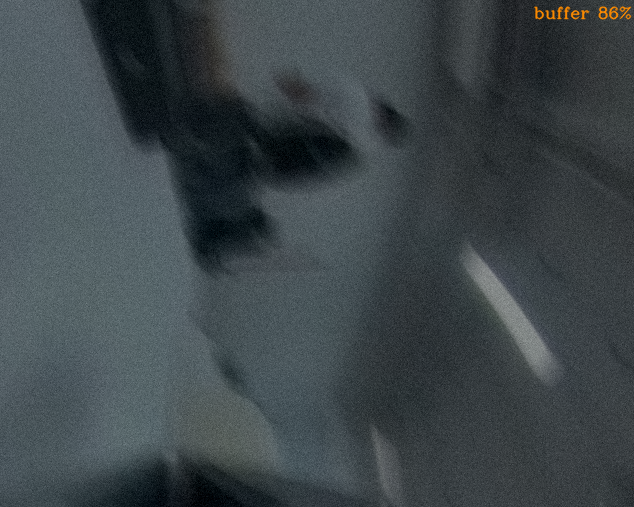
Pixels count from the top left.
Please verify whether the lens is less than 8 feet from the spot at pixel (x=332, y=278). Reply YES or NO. NO
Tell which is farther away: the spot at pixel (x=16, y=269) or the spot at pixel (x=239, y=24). the spot at pixel (x=239, y=24)
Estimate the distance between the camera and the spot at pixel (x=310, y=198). 10.3 feet
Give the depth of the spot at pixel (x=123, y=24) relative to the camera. 1.0 feet
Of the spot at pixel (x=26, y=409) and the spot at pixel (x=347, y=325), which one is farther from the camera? the spot at pixel (x=347, y=325)
